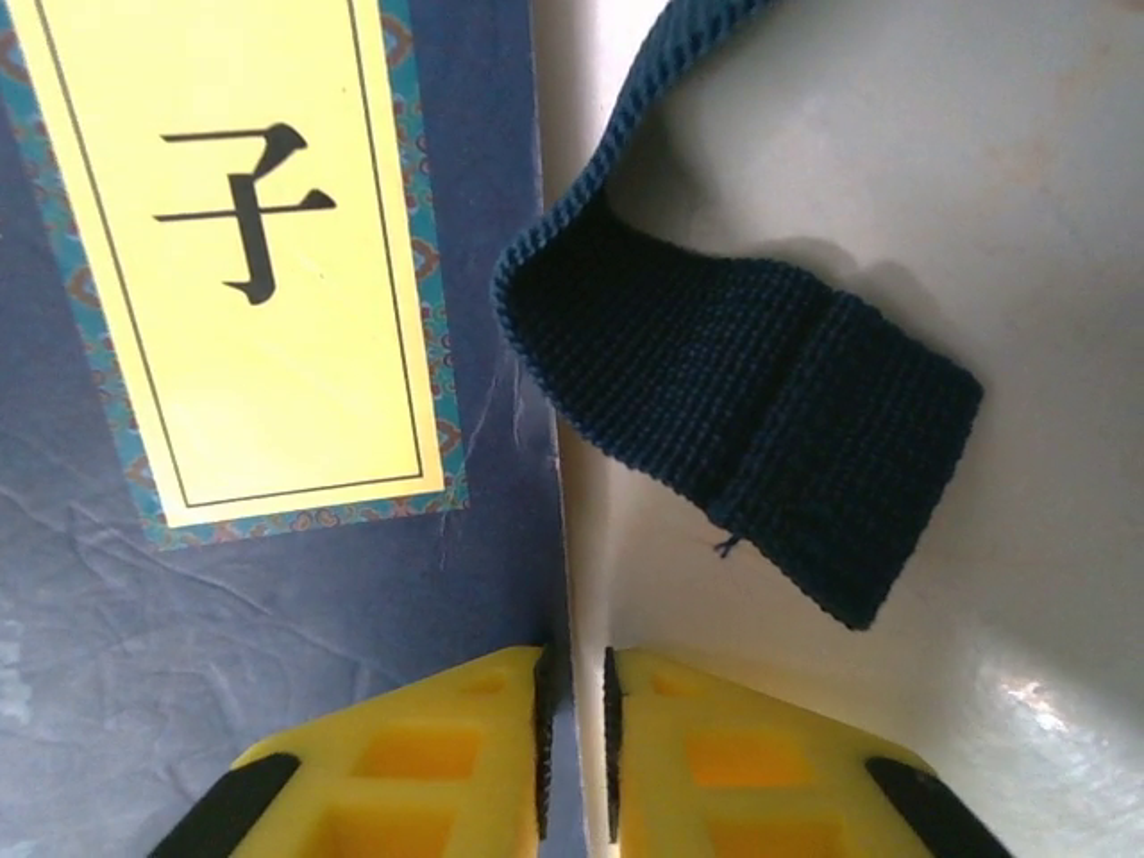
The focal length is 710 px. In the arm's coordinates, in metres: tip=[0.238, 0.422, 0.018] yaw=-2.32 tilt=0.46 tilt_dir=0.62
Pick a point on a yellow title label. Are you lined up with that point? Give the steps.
Yellow title label: at (224, 134)
Going straight down, the gripper lands at: (578, 680)
Gap right in the image ≈ -0.030 m
Gap up in the image ≈ 0.068 m
Image right, in the arm's axes = (cos(yaw), sin(yaw)) = (cos(-2.32), sin(-2.32)) = (-0.681, -0.732)
Image up, in the arm's axes = (-sin(yaw), cos(yaw)) = (0.732, -0.681)
Move = gap right × image right + gap up × image up = -0.030 × (-0.681, -0.732) + 0.068 × (0.732, -0.681) = (0.070, -0.024) m
Goal = tip + move = (0.238, 0.422) + (0.070, -0.024) = (0.308, 0.398) m
Distance to move = √(0.070² + (-0.024)²) = 0.074 m
Lined up (within 0.02 m)? 0.074 ≥ 0.02, so no
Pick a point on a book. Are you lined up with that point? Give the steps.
Book: at (279, 483)
Going straight down, the gripper lands at: (578, 680)
Gap right in the image ≈ -0.030 m
Gap up in the image ≈ 0.031 m
Image right, in the arm's axes = (cos(yaw), sin(yaw)) = (cos(-2.32), sin(-2.32)) = (-0.681, -0.732)
Image up, in the arm's axes = (-sin(yaw), cos(yaw)) = (0.732, -0.681)
Move = gap right × image right + gap up × image up = -0.030 × (-0.681, -0.732) + 0.031 × (0.732, -0.681) = (0.043, 0.001) m
Goal = tip + move = (0.238, 0.422) + (0.043, 0.001) = (0.281, 0.423) m
Distance to move = √(0.043² + 0.001²) = 0.043 m
Lined up (within 0.02 m)? 0.043 ≥ 0.02, so no
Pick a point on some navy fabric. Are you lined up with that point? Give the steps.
Navy fabric: at (744, 383)
Going straight down, the gripper lands at: (578, 680)
Gap right in the image ≈ 0.019 m
Gap up in the image ≈ 0.047 m
Image right, in the arm's axes = (cos(yaw), sin(yaw)) = (cos(-2.32), sin(-2.32)) = (-0.681, -0.732)
Image up, in the arm's axes = (-sin(yaw), cos(yaw)) = (0.732, -0.681)
Move = gap right × image right + gap up × image up = 0.019 × (-0.681, -0.732) + 0.047 × (0.732, -0.681) = (0.021, -0.046) m
Goal = tip + move = (0.238, 0.422) + (0.021, -0.046) = (0.259, 0.376) m
Distance to move = √(0.021² + (-0.046)²) = 0.051 m
Lined up (within 0.02 m)? 0.051 ≥ 0.02, so no
